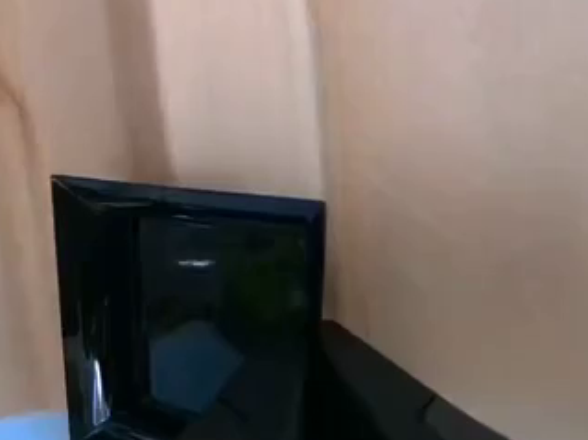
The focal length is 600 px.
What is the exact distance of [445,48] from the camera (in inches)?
3.66

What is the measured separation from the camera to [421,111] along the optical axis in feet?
0.316

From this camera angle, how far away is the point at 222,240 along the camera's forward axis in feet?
0.358

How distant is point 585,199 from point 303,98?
0.157 ft

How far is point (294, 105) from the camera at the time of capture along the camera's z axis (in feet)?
0.353

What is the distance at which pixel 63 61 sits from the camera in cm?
13.5

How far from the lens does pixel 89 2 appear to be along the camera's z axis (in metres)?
0.127

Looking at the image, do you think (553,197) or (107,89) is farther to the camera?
(107,89)

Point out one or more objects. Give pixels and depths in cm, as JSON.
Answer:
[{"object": "small square plate", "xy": [181, 323], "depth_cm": 11.8}]

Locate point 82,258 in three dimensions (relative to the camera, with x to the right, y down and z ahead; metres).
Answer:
(-0.043, 0.008, 0.117)

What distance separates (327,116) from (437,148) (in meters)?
0.020

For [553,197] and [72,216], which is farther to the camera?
[72,216]

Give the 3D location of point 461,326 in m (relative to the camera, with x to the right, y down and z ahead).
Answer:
(0.028, 0.018, 0.100)

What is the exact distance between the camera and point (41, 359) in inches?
6.44

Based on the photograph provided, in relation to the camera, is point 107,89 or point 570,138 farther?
point 107,89

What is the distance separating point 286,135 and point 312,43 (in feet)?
0.055

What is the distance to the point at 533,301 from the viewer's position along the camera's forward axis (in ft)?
0.307

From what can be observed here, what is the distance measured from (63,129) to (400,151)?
83 millimetres
